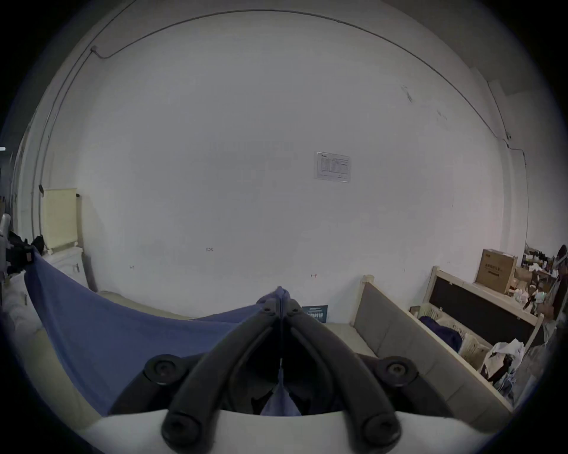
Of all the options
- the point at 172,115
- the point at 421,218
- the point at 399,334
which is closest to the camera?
the point at 399,334

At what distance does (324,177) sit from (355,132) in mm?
367

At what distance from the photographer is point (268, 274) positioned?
929 millimetres

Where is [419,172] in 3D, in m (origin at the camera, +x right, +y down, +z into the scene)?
(0.994, -0.400, 0.923)

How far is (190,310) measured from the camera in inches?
35.91

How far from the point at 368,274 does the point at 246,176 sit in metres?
0.95

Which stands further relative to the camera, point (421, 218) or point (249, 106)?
point (421, 218)

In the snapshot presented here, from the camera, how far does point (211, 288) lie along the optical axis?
911 millimetres

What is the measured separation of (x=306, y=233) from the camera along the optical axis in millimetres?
916

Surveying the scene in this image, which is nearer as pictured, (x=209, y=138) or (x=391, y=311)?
(x=391, y=311)

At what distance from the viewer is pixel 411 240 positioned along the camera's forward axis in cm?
98.2

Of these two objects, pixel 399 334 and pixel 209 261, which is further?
pixel 209 261

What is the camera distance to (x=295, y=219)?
90.2 centimetres

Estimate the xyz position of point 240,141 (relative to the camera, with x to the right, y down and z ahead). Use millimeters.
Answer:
(-238, -468, 821)

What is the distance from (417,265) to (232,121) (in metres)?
1.62

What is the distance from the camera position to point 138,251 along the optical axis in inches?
33.17

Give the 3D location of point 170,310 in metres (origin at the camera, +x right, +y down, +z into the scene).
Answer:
(-0.790, 0.580, 0.901)

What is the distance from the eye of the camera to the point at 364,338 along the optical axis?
753 mm

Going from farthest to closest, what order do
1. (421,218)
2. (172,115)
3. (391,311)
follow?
(421,218) → (172,115) → (391,311)

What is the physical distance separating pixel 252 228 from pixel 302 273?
15.17 inches

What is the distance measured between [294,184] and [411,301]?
4.460 ft

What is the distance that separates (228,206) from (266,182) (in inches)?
9.43

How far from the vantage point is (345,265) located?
3.151 feet
